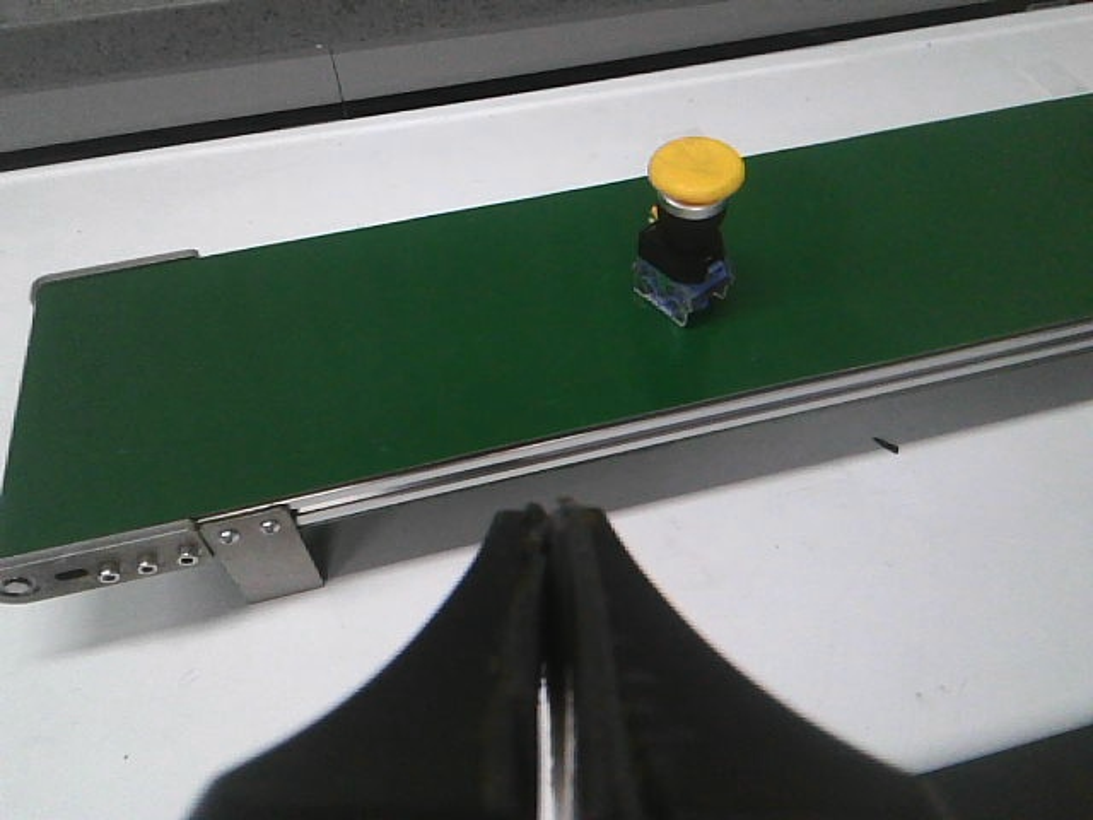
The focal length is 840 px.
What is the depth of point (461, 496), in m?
0.40
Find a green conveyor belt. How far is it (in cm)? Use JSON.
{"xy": [210, 385], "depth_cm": 36.1}
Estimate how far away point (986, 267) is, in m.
0.39
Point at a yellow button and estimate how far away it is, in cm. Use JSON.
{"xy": [692, 169], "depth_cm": 32.0}
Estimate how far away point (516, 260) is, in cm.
40.5
